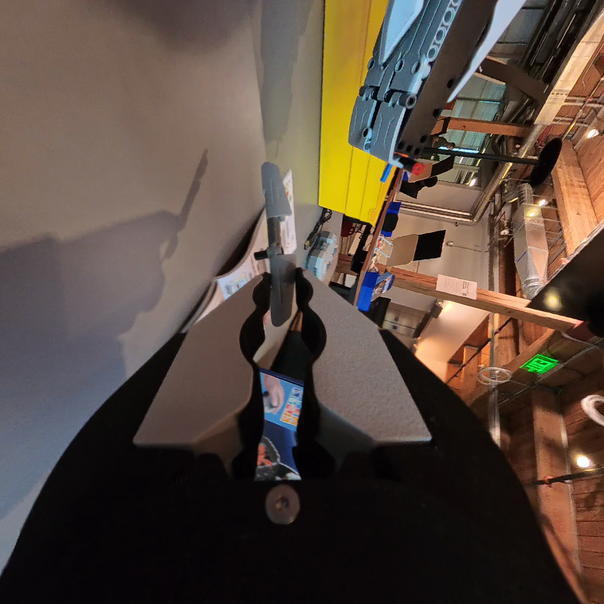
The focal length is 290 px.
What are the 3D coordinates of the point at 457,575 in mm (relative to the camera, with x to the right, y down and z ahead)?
(22, 39, 44)

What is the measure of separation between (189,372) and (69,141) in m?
0.116

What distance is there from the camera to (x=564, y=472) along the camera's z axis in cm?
358.2

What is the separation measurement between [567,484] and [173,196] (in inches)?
196.87

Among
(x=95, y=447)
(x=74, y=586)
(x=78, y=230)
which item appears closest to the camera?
(x=74, y=586)

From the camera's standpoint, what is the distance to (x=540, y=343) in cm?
379.8

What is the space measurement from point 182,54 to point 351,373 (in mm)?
194

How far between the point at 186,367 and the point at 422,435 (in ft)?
0.202

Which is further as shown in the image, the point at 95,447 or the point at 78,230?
the point at 78,230

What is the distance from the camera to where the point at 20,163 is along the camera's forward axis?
10.4 cm

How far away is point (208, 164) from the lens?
20.7 centimetres

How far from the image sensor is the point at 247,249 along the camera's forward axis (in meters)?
0.303

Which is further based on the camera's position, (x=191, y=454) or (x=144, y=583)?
(x=191, y=454)

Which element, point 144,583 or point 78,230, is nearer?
point 144,583

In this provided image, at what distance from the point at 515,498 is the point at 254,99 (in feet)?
0.931

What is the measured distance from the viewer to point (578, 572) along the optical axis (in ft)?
10.076

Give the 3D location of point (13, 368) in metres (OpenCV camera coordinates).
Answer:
(-0.126, 0.029, 0.121)

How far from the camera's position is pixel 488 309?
355.9 centimetres

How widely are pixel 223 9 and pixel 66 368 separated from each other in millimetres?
231

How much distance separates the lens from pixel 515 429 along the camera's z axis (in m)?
4.872

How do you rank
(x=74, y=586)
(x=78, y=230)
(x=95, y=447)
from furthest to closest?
(x=78, y=230), (x=95, y=447), (x=74, y=586)

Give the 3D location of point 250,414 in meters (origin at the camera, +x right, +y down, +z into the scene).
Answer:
(-0.013, 0.027, 0.071)

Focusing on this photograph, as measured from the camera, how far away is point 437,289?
358.9cm
